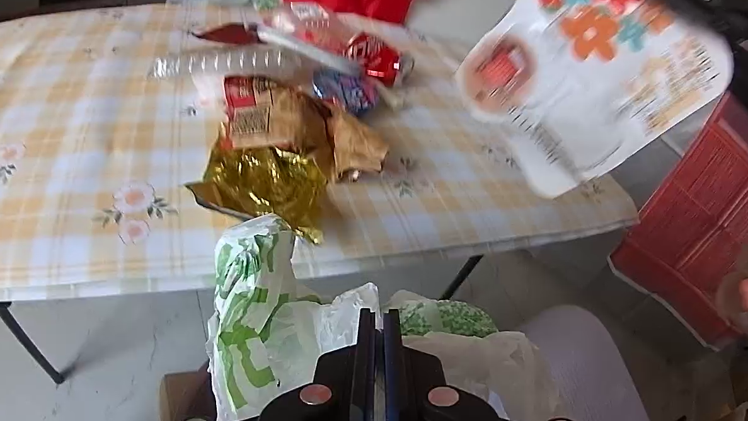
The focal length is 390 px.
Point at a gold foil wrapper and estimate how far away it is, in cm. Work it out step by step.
Pixel: (247, 183)
Edge pixels: (208, 164), (319, 201)
Size in the image = sqrt((319 - 208)^2 + (201 - 164)^2) = 117 px
Physical size: about 10.5 cm
Distance from the camera = focal length * physical size / size in the image = 390 * 10.5 / 117 = 35.0 cm
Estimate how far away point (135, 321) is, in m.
0.664
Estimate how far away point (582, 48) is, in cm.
17.4
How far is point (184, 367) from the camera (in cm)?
64.6
